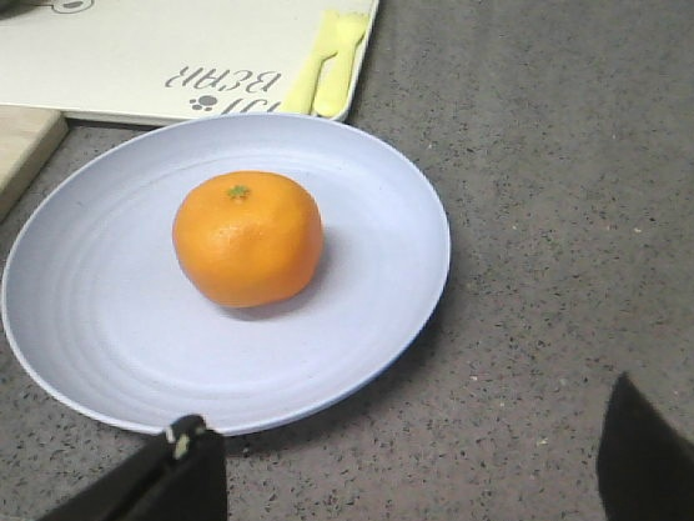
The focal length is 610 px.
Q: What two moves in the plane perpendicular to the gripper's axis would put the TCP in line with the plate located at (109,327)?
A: Move 155 mm left and 64 mm down.
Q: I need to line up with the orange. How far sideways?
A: About 77 mm left, I think.
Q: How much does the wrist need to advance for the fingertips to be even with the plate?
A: The plate is 198 mm ahead.
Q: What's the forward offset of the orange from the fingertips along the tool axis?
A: 195 mm.
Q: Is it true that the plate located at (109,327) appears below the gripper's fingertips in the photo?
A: No.
